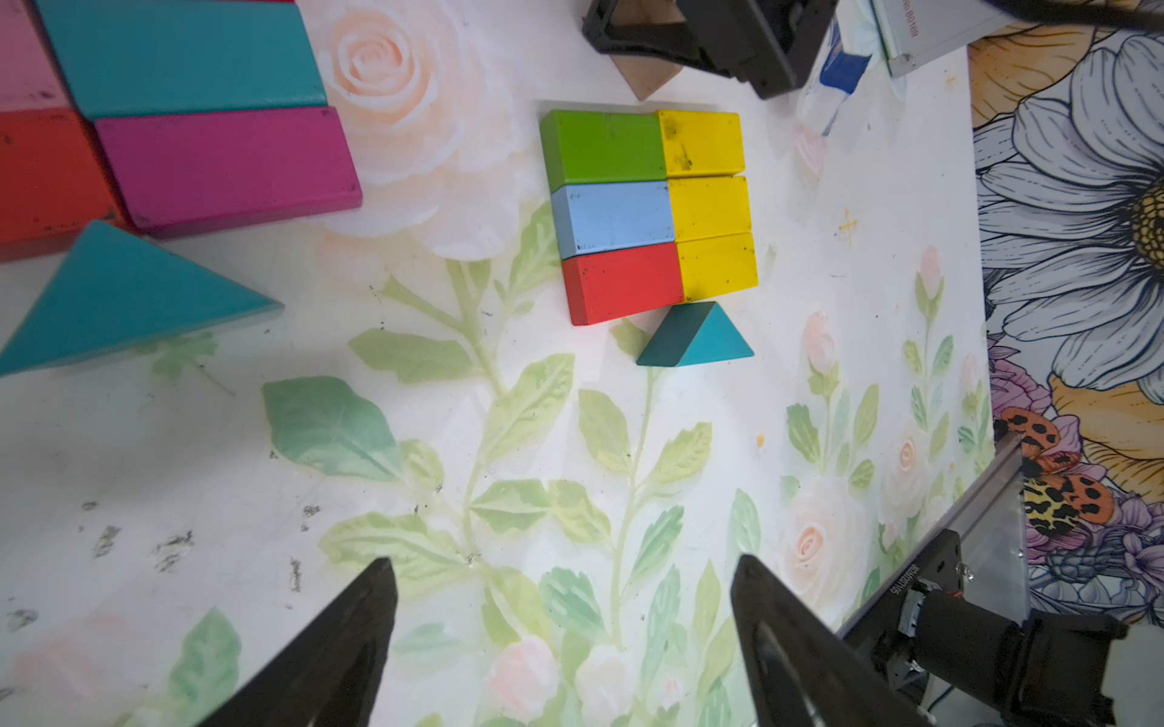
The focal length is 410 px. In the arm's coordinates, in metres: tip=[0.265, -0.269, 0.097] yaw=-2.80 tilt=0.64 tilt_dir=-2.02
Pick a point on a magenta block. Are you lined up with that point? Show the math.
Magenta block: at (208, 172)
Going straight down, the gripper lands at: (470, 470)
Offset right in the picture ≈ -0.081 m
Offset up in the picture ≈ 0.100 m
Picture right, in the arm's axes = (cos(yaw), sin(yaw)) = (cos(-2.80), sin(-2.80)) = (-0.942, -0.335)
Picture up, in the arm's axes = (-sin(yaw), cos(yaw)) = (0.335, -0.942)
Move = offset right × picture right + offset up × picture up = -0.081 × (-0.942, -0.335) + 0.100 × (0.335, -0.942) = (0.110, -0.067) m
Target = tip + move = (0.265, -0.269) + (0.110, -0.067) = (0.375, -0.336) m
Distance to move = √(0.110² + (-0.067)²) = 0.129 m
Lined up (within 0.02 m)? 0.129 ≥ 0.02, so no
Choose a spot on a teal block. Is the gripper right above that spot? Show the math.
Teal block: at (123, 296)
Going straight down, the gripper lands at: (470, 470)
Offset right in the picture ≈ -0.095 m
Offset up in the picture ≈ 0.064 m
Picture right, in the arm's axes = (cos(yaw), sin(yaw)) = (cos(-2.80), sin(-2.80)) = (-0.942, -0.335)
Picture up, in the arm's axes = (-sin(yaw), cos(yaw)) = (0.335, -0.942)
Move = offset right × picture right + offset up × picture up = -0.095 × (-0.942, -0.335) + 0.064 × (0.335, -0.942) = (0.111, -0.028) m
Target = tip + move = (0.265, -0.269) + (0.111, -0.028) = (0.376, -0.297) m
Distance to move = √(0.111² + (-0.028)²) = 0.114 m
Lined up (within 0.02 m)? 0.114 ≥ 0.02, so no
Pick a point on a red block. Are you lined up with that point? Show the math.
Red block: at (628, 281)
Going straight down, the gripper lands at: (470, 470)
Offset right in the picture ≈ 0.075 m
Offset up in the picture ≈ 0.079 m
Picture right, in the arm's axes = (cos(yaw), sin(yaw)) = (cos(-2.80), sin(-2.80)) = (-0.942, -0.335)
Picture up, in the arm's axes = (-sin(yaw), cos(yaw)) = (0.335, -0.942)
Move = offset right × picture right + offset up × picture up = 0.075 × (-0.942, -0.335) + 0.079 × (0.335, -0.942) = (-0.044, -0.100) m
Target = tip + move = (0.265, -0.269) + (-0.044, -0.100) = (0.221, -0.369) m
Distance to move = √((-0.044)² + (-0.100)²) = 0.109 m
Lined up (within 0.02 m)? 0.109 ≥ 0.02, so no
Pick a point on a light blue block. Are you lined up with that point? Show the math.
Light blue block: at (608, 218)
Going straight down, the gripper lands at: (470, 470)
Offset right in the picture ≈ 0.063 m
Offset up in the picture ≈ 0.106 m
Picture right, in the arm's axes = (cos(yaw), sin(yaw)) = (cos(-2.80), sin(-2.80)) = (-0.942, -0.335)
Picture up, in the arm's axes = (-sin(yaw), cos(yaw)) = (0.335, -0.942)
Move = offset right × picture right + offset up × picture up = 0.063 × (-0.942, -0.335) + 0.106 × (0.335, -0.942) = (-0.024, -0.121) m
Target = tip + move = (0.265, -0.269) + (-0.024, -0.121) = (0.241, -0.390) m
Distance to move = √((-0.024)² + (-0.121)²) = 0.123 m
Lined up (within 0.02 m)? 0.123 ≥ 0.02, so no
